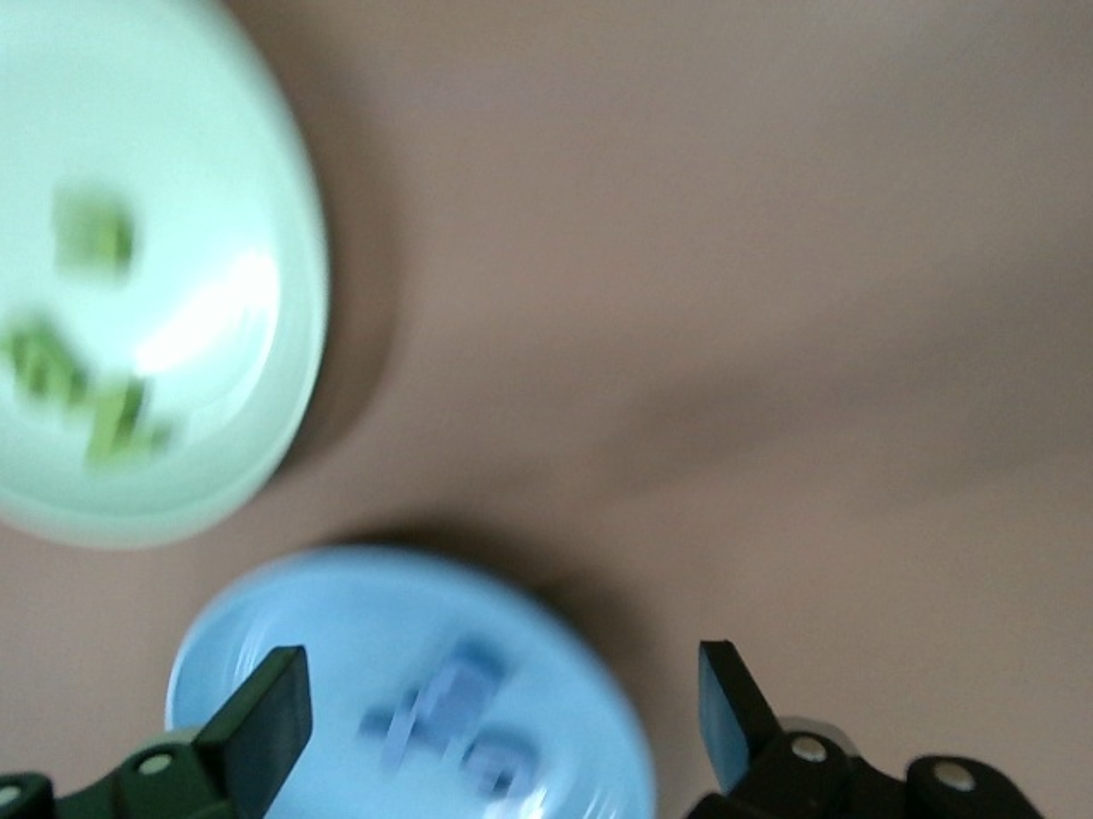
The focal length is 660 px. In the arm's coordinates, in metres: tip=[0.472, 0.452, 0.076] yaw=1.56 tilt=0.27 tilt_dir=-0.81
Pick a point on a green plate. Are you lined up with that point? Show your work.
Green plate: pixel (207, 427)
Going straight down, the gripper lands at: (562, 509)
Error right in the image ~ -0.129 m
Error up in the image ~ 0.030 m
Image right, in the arm's axes = (cos(yaw), sin(yaw)) = (cos(1.56), sin(1.56)) = (0.011, 1.000)
Image up, in the arm's axes = (-sin(yaw), cos(yaw)) = (-1.000, 0.011)
Move = error right * image right + error up * image up = -0.129 * (0.011, 1.000) + 0.030 * (-1.000, 0.011) = (-0.031, -0.129) m
Goal = tip + move = (0.472, 0.452) + (-0.031, -0.129) = (0.441, 0.323) m
Distance to move = sqrt((-0.031)**2 + (-0.129)**2) = 0.133 m
Lined up (within 0.02 m)? 0.133 >= 0.02, so no
